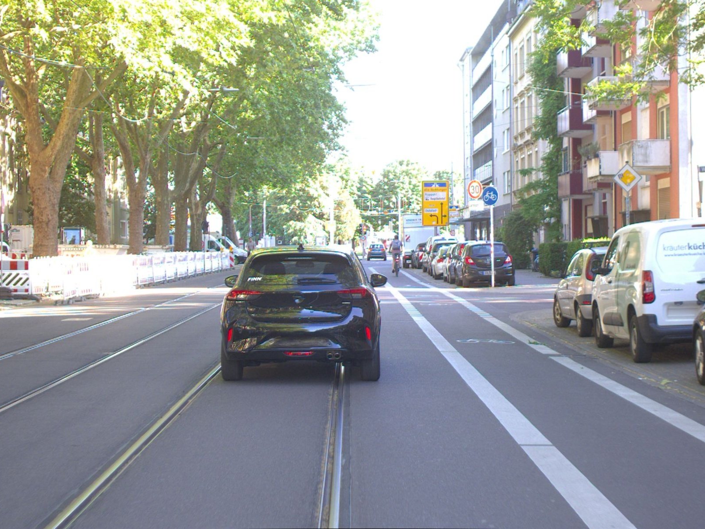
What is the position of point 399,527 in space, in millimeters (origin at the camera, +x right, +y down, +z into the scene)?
(254, 1390, 8059)

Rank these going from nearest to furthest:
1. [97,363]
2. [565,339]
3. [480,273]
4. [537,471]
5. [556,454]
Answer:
[537,471] < [556,454] < [97,363] < [565,339] < [480,273]

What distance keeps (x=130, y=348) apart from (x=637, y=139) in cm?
3913

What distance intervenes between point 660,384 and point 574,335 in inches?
330

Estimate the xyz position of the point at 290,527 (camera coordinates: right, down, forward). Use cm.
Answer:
(-33, 139, 803)

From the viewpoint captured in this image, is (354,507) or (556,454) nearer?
(354,507)

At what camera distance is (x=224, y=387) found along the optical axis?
51.1 feet

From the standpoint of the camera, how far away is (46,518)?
8379mm

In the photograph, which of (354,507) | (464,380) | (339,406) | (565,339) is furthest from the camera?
(565,339)

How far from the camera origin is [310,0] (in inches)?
2092

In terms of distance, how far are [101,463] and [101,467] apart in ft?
0.64

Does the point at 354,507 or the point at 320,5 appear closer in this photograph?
the point at 354,507

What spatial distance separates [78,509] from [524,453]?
139 inches

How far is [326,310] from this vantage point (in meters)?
15.2

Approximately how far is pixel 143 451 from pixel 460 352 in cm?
997

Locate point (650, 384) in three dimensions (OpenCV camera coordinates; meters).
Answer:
(3.27, 1.30, 16.56)

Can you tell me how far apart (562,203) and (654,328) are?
55.2m

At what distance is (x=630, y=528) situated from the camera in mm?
8044

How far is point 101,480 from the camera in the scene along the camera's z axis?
959cm

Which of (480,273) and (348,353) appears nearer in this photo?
(348,353)

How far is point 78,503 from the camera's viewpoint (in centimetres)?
881

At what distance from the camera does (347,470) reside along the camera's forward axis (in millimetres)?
10142

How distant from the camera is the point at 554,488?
9.35 meters
